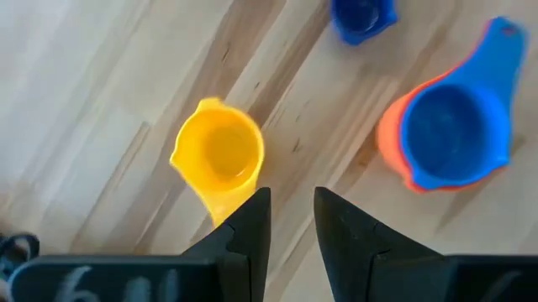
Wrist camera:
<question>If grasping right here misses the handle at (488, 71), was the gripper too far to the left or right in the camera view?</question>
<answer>Left.</answer>
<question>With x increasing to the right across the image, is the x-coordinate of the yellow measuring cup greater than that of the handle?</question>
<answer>No.</answer>
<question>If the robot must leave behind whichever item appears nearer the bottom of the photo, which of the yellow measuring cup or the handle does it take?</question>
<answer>The handle.</answer>
